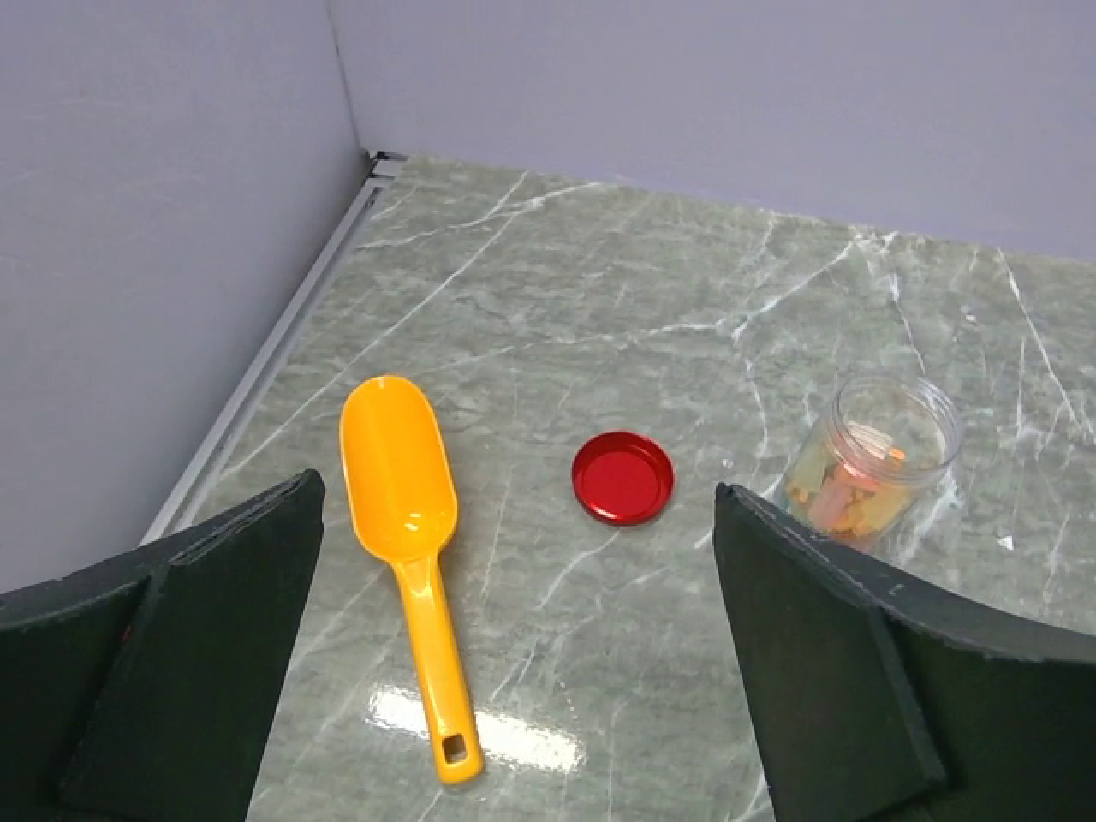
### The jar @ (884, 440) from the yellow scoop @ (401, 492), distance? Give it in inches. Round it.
10 inches.

